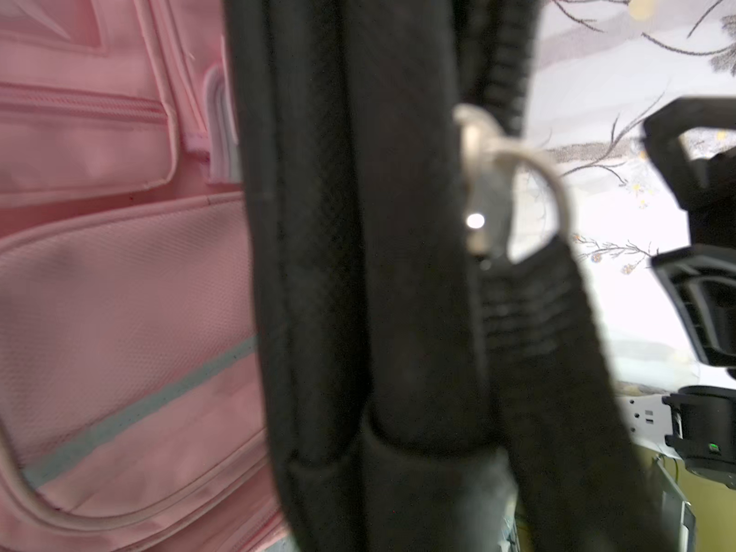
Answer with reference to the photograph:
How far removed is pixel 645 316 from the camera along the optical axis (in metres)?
0.629

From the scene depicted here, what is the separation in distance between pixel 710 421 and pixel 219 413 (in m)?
0.508

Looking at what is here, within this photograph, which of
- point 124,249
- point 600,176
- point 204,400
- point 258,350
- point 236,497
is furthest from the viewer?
point 600,176

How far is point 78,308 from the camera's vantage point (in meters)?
0.154

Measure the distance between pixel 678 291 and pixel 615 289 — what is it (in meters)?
0.708

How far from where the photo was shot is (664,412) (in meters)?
0.347

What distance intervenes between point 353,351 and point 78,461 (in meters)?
0.171

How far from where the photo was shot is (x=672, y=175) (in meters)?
0.119

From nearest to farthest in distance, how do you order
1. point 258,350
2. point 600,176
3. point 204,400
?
point 258,350, point 204,400, point 600,176

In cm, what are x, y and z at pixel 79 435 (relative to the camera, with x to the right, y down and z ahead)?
(-13.0, 6.8, 15.7)

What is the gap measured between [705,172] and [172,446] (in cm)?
30.5

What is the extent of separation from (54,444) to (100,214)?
0.095 metres

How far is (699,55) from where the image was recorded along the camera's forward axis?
16.49 inches

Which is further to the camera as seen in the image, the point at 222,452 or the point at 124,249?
the point at 222,452

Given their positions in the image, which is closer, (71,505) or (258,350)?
(258,350)

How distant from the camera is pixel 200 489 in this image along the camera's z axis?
206mm

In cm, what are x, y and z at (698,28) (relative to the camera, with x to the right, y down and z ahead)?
(49.7, -34.9, 40.8)

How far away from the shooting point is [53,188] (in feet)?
0.468

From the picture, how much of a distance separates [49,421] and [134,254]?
74 mm

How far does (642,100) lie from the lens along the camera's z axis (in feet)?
1.575

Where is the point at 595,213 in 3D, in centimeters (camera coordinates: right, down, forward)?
(47.7, -12.3, 59.8)

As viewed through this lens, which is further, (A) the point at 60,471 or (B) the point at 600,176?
(B) the point at 600,176

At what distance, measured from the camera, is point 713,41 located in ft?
1.330
